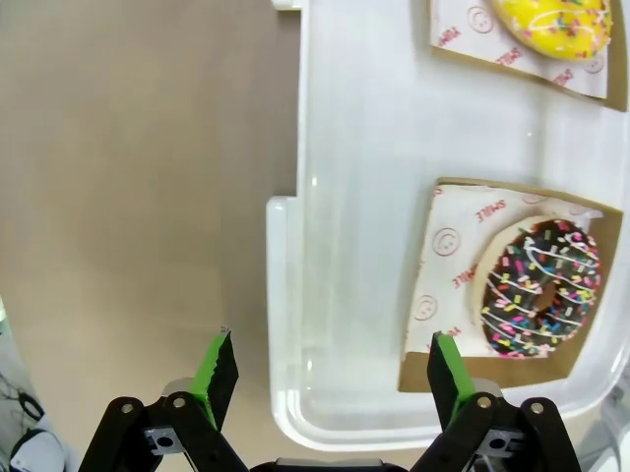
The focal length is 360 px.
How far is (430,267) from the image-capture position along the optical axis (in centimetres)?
21.2

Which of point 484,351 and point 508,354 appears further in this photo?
point 484,351

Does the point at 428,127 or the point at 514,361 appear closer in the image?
the point at 428,127

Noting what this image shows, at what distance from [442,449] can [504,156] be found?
0.176m

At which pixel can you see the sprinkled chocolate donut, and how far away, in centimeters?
(541,287), 17.6 centimeters

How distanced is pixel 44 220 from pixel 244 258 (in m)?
0.155

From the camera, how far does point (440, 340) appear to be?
0.429 feet

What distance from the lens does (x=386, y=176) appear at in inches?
7.71

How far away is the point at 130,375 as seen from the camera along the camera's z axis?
0.796 feet

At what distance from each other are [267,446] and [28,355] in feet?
0.782

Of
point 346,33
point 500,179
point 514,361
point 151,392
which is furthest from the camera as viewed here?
point 151,392

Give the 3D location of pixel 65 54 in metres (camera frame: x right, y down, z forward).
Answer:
(-0.169, -0.126, 0.169)

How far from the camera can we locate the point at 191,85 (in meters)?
0.181

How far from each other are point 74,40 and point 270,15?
0.440 feet

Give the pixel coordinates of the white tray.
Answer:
(296, 325)

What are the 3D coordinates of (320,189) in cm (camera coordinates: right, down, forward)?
(0.0, -3.0, 19.7)

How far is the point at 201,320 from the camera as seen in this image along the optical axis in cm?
22.6

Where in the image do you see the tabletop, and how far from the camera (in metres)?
(129, 197), 0.200 metres

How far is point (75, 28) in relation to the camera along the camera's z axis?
16.4 centimetres

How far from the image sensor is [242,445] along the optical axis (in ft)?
0.869
